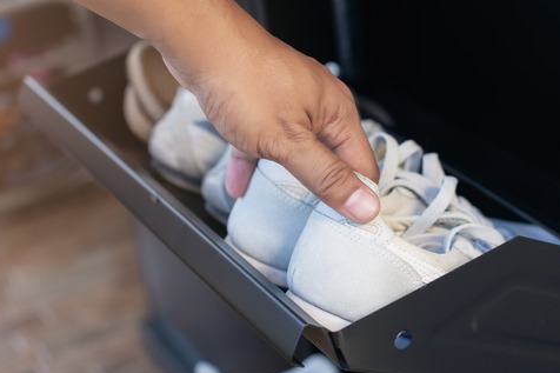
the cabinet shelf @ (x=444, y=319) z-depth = 99.3 cm
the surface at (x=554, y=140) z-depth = 129.0 cm
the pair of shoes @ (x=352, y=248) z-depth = 100.8 cm
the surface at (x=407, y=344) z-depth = 98.5 cm
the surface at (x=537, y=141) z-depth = 130.9 cm
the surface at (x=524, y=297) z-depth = 100.9 cm
